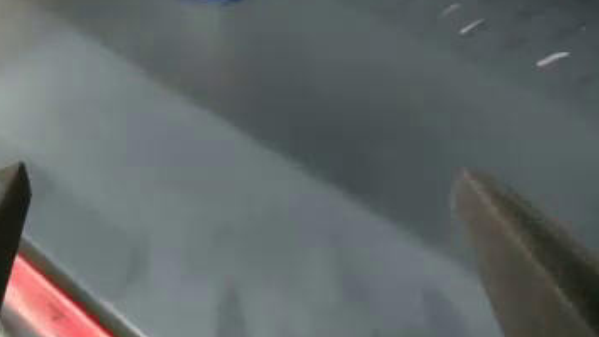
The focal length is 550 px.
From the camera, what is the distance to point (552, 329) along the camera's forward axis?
0.307 feet

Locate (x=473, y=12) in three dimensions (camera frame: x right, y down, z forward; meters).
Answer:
(0.113, -0.103, 0.398)

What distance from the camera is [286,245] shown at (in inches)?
12.68

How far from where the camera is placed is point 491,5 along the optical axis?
389 millimetres

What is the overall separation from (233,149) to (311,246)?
0.275 ft

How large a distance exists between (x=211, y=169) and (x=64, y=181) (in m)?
0.094

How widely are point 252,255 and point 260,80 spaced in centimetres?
13.4

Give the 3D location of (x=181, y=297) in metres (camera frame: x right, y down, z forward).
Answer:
(-0.066, 0.072, 0.297)

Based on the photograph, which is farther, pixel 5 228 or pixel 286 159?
pixel 286 159

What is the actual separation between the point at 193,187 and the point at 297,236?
0.235ft

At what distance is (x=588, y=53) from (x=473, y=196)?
0.297 m

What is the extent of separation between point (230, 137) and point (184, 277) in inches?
4.04

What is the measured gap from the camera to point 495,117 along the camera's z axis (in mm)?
383

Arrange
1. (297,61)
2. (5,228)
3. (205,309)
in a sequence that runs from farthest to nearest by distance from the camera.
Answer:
(297,61) > (205,309) > (5,228)

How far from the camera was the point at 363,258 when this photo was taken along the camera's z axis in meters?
0.322

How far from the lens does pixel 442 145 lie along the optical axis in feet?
1.213

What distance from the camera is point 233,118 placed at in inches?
14.61

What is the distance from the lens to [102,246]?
309 mm

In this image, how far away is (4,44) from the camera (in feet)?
1.222

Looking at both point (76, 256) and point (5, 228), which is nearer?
point (5, 228)

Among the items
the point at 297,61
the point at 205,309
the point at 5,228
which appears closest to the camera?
the point at 5,228

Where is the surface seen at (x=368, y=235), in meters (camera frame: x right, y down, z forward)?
(0.039, 0.039, 0.331)

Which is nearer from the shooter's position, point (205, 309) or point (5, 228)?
point (5, 228)
